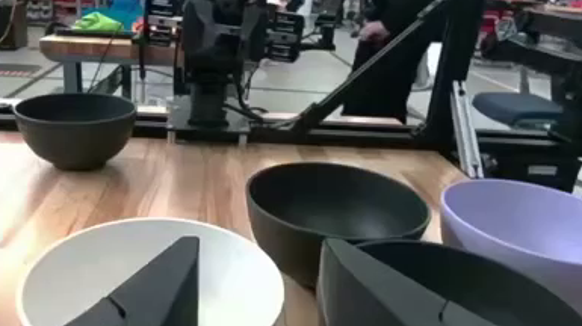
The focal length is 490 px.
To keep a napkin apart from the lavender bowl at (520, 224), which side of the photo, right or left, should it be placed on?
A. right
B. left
B
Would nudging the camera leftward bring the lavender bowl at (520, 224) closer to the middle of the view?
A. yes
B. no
B
